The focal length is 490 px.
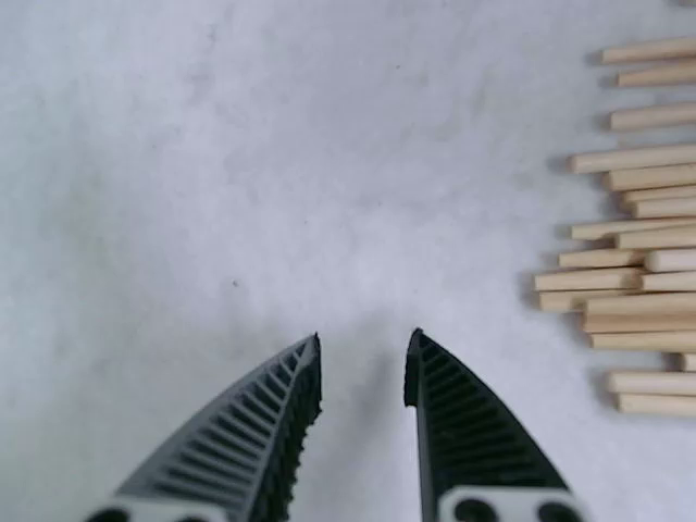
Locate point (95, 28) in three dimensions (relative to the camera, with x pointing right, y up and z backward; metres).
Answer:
(-0.073, 0.069, -0.151)

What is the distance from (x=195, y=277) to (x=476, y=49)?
9.8 cm

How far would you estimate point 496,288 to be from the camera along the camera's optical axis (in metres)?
0.126

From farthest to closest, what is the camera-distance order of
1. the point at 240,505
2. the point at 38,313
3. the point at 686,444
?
the point at 38,313, the point at 686,444, the point at 240,505

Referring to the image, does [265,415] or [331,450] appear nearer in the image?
[265,415]

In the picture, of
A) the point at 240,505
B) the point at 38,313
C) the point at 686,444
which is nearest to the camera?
the point at 240,505

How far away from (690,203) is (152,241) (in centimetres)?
13.6

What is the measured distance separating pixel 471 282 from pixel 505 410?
0.039 m

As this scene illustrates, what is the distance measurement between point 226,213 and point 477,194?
6.8cm

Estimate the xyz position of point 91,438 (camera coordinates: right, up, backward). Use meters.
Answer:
(-0.068, -0.051, -0.137)

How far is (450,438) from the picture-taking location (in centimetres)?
9.2

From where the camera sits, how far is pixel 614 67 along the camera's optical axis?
0.127 metres

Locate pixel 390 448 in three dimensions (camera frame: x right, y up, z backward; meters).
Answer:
(0.014, -0.049, -0.126)

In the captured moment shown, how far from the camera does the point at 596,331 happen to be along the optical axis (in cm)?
11.5

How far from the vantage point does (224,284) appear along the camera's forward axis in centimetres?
13.6

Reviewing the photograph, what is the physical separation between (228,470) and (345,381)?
4.8 cm

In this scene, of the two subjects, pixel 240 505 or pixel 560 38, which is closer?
pixel 240 505

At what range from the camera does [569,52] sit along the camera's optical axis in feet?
0.425

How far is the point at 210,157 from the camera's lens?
140mm

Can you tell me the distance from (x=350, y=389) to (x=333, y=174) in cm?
5.8

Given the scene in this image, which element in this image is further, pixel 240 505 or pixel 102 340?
pixel 102 340

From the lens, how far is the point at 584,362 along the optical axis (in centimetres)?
12.2

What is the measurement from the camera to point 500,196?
12.8cm
